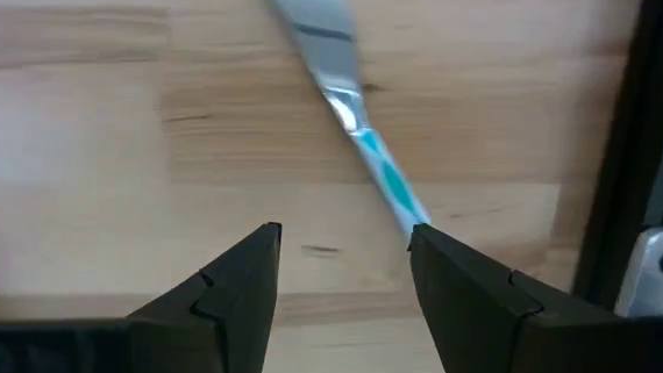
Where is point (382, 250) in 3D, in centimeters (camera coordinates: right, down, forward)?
(1.9, 2.4, 14.7)

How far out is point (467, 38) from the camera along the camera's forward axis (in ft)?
0.412

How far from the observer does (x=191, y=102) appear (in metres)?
0.125

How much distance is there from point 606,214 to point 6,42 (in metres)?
0.216

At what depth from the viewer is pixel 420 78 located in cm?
12.8

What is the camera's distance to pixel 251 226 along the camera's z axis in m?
0.140

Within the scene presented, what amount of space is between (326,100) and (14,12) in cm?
10.2

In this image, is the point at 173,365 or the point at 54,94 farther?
the point at 54,94

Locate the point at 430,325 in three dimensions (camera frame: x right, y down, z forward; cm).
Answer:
(2.4, 3.4, 9.5)

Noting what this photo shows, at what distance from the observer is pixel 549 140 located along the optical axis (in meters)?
0.138

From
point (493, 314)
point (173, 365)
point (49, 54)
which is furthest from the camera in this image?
point (49, 54)

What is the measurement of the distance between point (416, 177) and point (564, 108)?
0.184ft

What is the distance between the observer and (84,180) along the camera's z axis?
0.130 m

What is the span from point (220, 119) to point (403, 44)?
0.065 m

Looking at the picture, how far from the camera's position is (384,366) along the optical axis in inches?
6.45

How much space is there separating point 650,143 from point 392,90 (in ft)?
0.283

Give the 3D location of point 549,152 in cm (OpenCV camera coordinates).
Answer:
(7.8, -1.2, 14.0)

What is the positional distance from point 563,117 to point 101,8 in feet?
0.519

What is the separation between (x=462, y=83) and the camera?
0.130 metres

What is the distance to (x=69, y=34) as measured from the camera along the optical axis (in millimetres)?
115

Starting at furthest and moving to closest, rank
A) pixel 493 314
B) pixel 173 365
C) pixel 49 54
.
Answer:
pixel 49 54, pixel 493 314, pixel 173 365

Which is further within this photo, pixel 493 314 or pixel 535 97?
pixel 535 97
